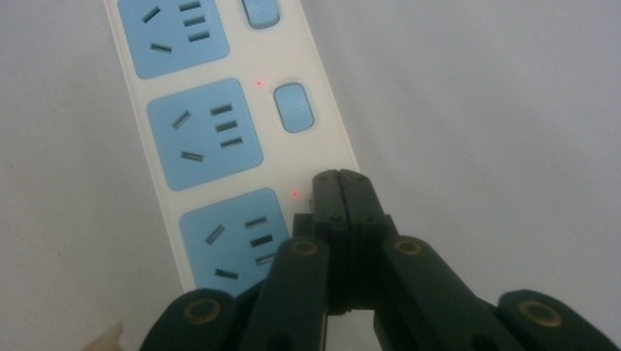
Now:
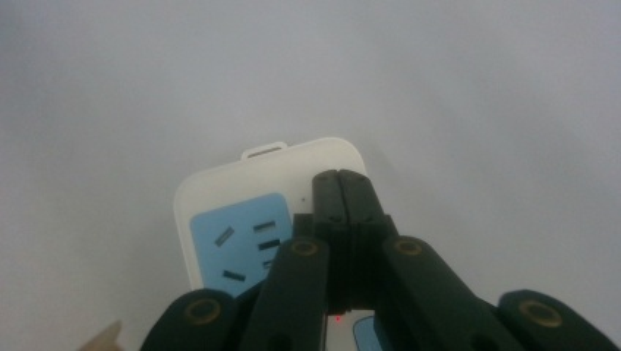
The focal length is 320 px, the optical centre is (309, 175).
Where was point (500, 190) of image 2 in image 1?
[426, 16]
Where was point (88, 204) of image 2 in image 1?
[25, 28]
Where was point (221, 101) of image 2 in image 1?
out of view
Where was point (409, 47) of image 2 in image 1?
out of view
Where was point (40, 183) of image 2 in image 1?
out of view
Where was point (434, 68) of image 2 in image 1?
out of view
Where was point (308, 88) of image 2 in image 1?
out of view
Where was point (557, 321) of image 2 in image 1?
on the gripper
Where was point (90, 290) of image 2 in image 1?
[30, 107]
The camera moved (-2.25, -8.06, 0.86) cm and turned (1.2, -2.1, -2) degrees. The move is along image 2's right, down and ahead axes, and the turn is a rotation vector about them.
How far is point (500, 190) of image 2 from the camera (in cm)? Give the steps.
In image 1: (426, 16)
Lens distortion: small
With the camera's turn undone = (426, 16) rotated by (-1.2, 2.1, 2) degrees = (444, 26)
Parallax in y = 26 - 190 = -164 px
Pixels from centre = 26 - 175 = -149 px
Depth = (focal length * move down - pixels from centre * move ahead) / parallax = (320 * (-8.06) - (-149) * 0.86) / (-164) = (-2579.2 - (-128.14)) / (-164) = -2451.06 / (-164) = 14.9 cm
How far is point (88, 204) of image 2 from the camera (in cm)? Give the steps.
In image 1: (25, 28)
Lens distortion: small
With the camera's turn undone = (25, 28) rotated by (-1.2, 2.1, 2) degrees = (53, 31)
Parallax in y = 31 - 204 = -173 px
Pixels from centre = 31 - 175 = -144 px
Depth = (focal length * move down - pixels from centre * move ahead) / parallax = (320 * (-8.06) - (-144) * 0.86) / (-173) = (-2579.2 - (-123.84)) / (-173) = -2455.36 / (-173) = 14.2 cm
